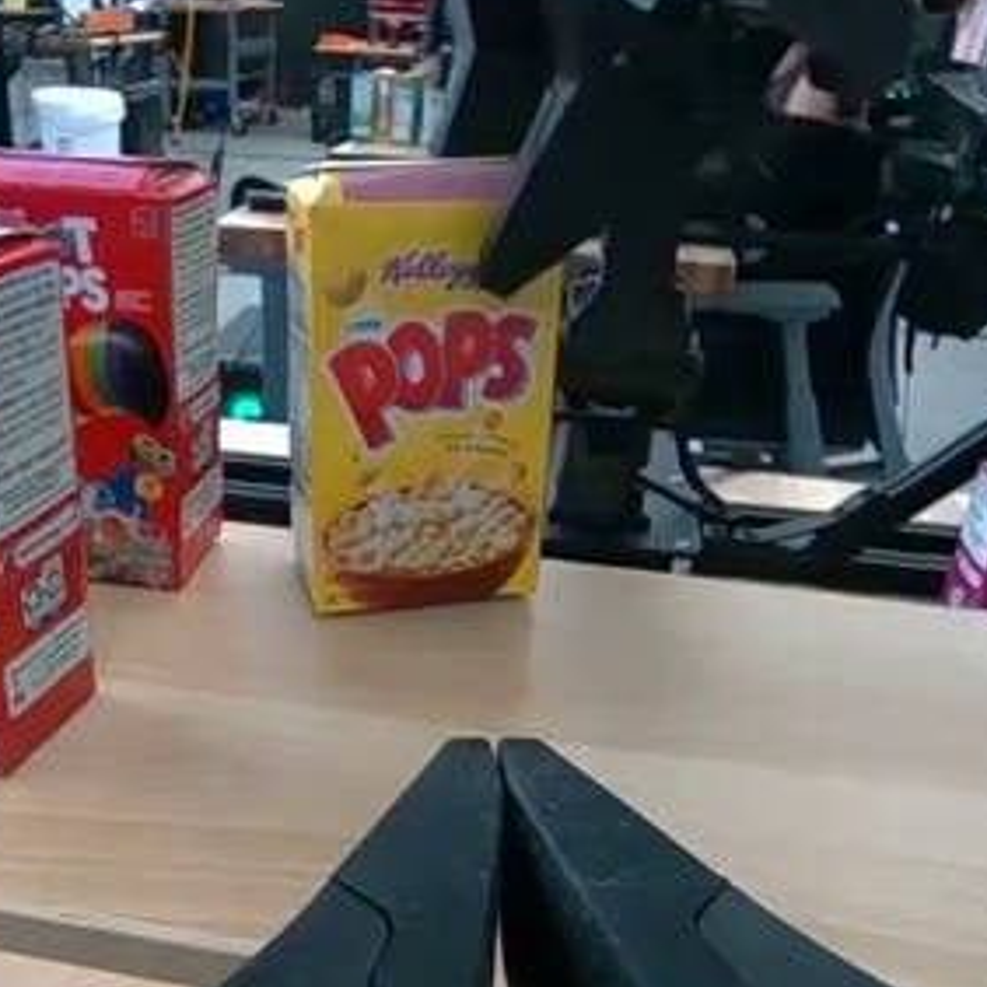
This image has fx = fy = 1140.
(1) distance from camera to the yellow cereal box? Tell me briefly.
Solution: 12.4 in.
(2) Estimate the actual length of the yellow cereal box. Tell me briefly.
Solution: Somewhere around 4.9 in.
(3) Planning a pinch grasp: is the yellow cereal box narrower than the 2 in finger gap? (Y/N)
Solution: N.
